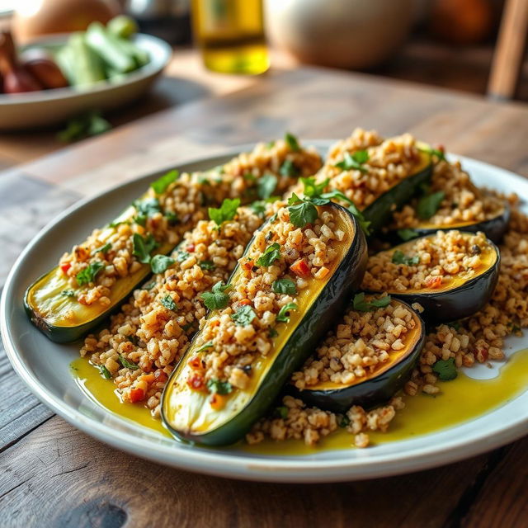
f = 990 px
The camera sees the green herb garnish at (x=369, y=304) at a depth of 46cm.
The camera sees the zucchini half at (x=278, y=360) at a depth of 42cm.
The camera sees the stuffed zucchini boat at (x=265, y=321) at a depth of 43cm.
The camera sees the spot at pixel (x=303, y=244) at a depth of 45cm.
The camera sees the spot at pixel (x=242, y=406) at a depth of 41cm.
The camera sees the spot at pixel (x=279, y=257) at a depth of 45cm.
